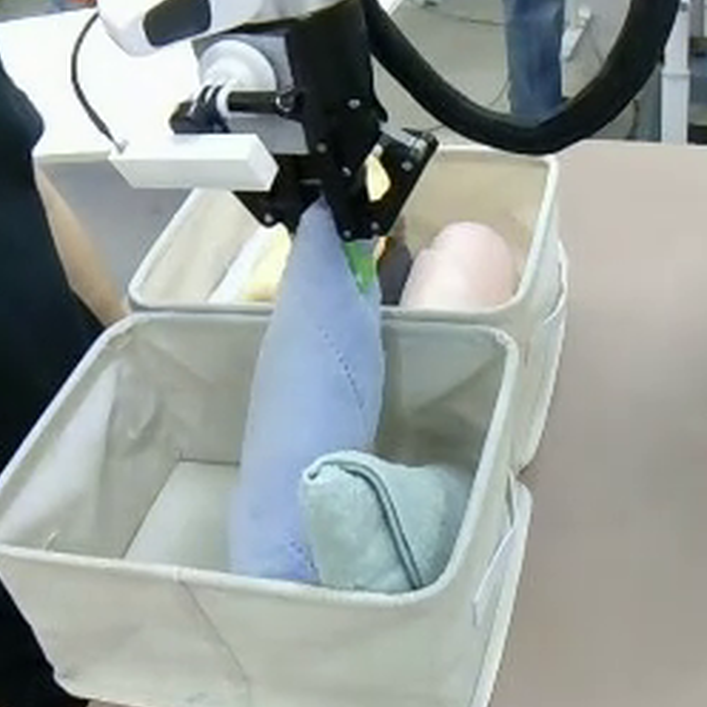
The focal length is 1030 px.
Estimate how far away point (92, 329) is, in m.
0.836
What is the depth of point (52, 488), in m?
0.613
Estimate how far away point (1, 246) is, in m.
0.699
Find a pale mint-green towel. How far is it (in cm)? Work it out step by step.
Pixel: (380, 517)
Edges: (374, 592), (387, 462)
Apparent size = sqrt((387 - 374)^2 + (592 - 462)^2) = 131 px
True size: about 6.5 cm
Depth = focal length * true size / apparent size = 1030 * 6.5 / 131 = 51.1 cm
